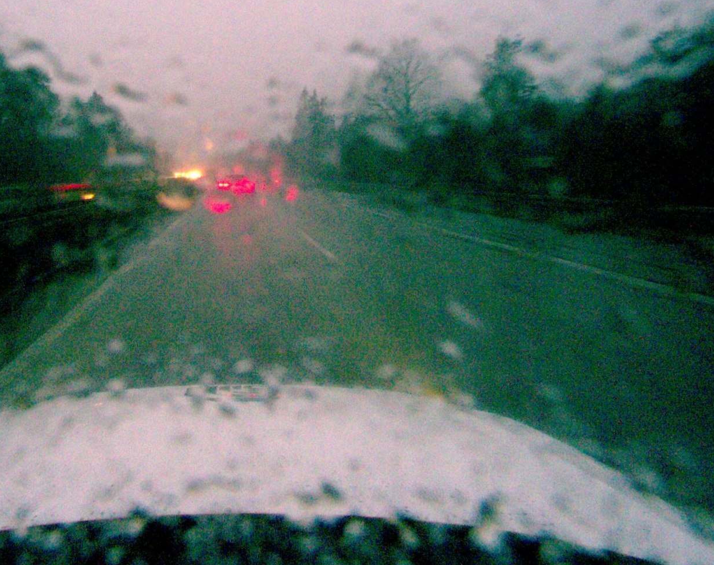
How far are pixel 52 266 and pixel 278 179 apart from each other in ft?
145

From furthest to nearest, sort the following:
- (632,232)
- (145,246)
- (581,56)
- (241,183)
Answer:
(241,183)
(581,56)
(632,232)
(145,246)

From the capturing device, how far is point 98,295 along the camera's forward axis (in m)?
6.82

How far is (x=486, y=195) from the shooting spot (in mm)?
20347

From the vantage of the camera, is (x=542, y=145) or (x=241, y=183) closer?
(x=542, y=145)

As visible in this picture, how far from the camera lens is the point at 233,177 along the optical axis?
24.5 metres

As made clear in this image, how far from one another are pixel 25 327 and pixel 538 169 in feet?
58.0

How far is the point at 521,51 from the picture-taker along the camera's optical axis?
19.0 m

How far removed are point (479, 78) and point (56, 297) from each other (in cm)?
1655

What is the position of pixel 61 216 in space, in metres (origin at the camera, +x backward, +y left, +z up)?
(-10.79, 6.14, 1.24)

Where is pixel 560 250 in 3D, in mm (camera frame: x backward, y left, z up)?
(-20216, -6236, 1176)

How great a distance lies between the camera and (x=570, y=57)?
1890cm

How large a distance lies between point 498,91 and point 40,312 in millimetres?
17273

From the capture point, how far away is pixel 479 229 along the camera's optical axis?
20.5m

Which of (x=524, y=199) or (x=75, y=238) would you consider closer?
(x=75, y=238)

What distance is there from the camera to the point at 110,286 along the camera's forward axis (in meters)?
7.24

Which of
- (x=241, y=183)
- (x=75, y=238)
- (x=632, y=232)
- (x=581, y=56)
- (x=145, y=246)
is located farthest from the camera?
(x=241, y=183)

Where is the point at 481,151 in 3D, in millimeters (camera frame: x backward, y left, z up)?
(-20073, -4073, 4411)

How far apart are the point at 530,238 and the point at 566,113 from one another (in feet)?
13.5

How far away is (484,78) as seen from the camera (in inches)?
767

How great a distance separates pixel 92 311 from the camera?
6.13 m

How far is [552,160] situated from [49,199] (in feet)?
51.8
